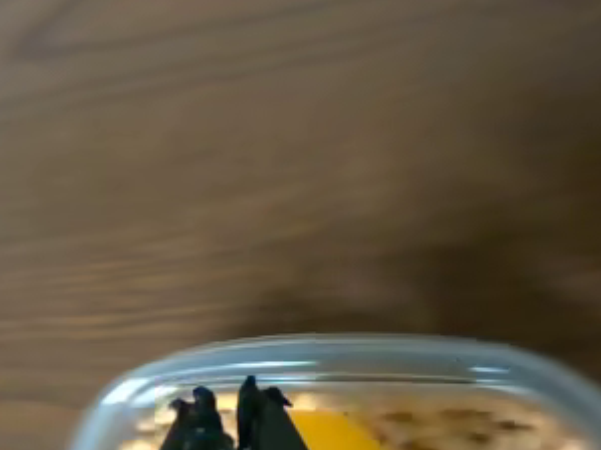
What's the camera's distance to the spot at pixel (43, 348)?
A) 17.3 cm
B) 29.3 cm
B) 29.3 cm

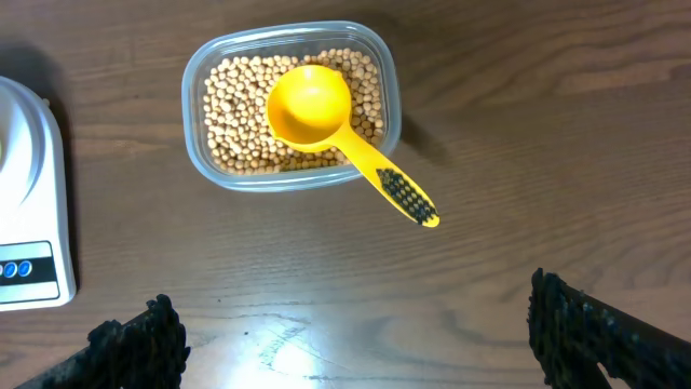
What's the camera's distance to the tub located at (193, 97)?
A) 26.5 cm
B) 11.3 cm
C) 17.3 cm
A) 26.5 cm

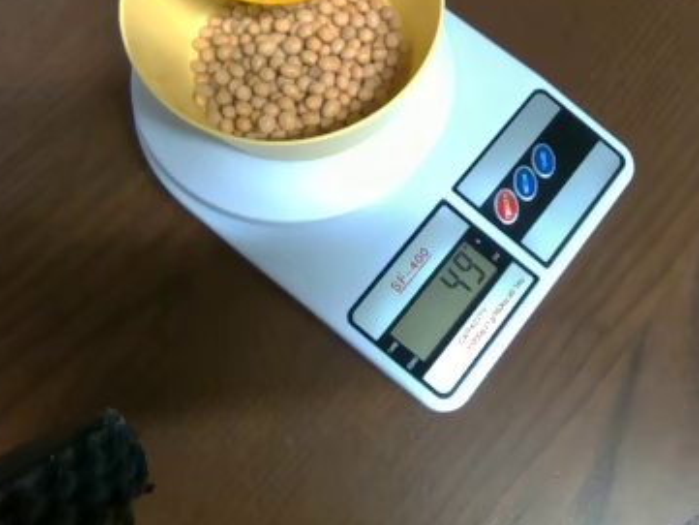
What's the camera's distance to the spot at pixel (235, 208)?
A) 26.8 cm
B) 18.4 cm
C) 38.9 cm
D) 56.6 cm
A) 26.8 cm

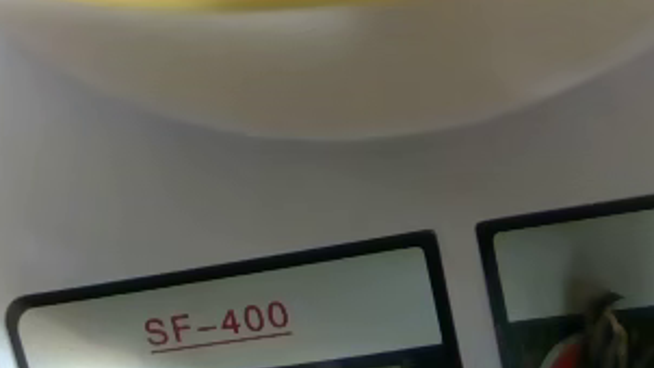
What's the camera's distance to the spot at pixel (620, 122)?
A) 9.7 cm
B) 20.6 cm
A) 9.7 cm

